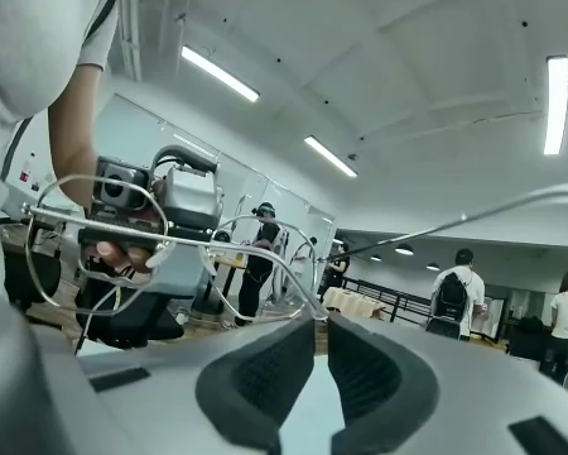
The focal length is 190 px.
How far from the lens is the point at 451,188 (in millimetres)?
2649

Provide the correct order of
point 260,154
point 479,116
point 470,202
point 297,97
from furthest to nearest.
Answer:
point 260,154 → point 297,97 → point 470,202 → point 479,116

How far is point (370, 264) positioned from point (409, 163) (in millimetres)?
3075

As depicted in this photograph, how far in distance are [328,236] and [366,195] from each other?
4.931 feet

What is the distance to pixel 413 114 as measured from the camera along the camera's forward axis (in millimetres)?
2334

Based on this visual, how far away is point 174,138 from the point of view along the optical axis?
3283 millimetres

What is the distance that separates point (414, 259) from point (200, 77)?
256.39 inches

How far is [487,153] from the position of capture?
2.003 metres

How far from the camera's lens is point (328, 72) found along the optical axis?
2.424 meters

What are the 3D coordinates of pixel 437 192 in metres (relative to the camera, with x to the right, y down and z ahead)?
(2.901, -0.666, 2.885)

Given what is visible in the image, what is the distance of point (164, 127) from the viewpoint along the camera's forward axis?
3.164 meters

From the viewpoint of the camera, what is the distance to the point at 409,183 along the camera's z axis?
136.95 inches

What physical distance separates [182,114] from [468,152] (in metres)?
5.371

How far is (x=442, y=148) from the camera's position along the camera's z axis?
8.417 ft

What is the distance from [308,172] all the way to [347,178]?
124.3 cm

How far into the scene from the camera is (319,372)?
507 millimetres

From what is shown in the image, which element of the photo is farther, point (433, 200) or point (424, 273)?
point (424, 273)

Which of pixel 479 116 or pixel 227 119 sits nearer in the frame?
pixel 479 116

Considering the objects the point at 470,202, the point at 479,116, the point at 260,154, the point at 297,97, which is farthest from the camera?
the point at 260,154

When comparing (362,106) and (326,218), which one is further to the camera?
(326,218)

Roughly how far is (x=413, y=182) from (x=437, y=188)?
58.5 cm

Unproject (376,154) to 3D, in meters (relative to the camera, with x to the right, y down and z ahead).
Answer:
(1.974, -1.594, 3.647)

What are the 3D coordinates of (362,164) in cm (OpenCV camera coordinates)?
(186.0, -151.6, 417.0)
